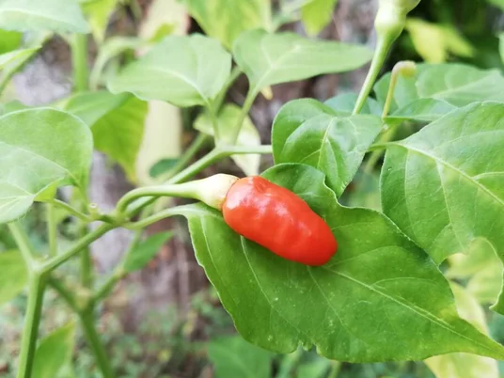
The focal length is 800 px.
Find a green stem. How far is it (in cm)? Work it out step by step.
Pixel: (373, 71)
Edges: (355, 114), (388, 37)
Span in the image = √((388 − 355)² + (114 − 37)²) = 84 px
Actual span ≈ 1.8 cm
Distance = focal length × actual span ÷ span in the image = 800 × 1.8 ÷ 84 = 17.1 cm
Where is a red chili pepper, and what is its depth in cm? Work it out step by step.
Pixel: (278, 221)
Edges: (228, 191), (333, 254)
Span in the image = √((333 − 228)² + (254 − 191)²) = 122 px
Actual span ≈ 2.4 cm
Distance = focal length × actual span ÷ span in the image = 800 × 2.4 ÷ 122 = 15.7 cm
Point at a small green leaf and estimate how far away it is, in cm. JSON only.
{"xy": [336, 288], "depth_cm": 16.5}
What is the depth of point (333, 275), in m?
0.166
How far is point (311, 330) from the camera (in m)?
0.165
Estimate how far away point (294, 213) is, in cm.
15.9
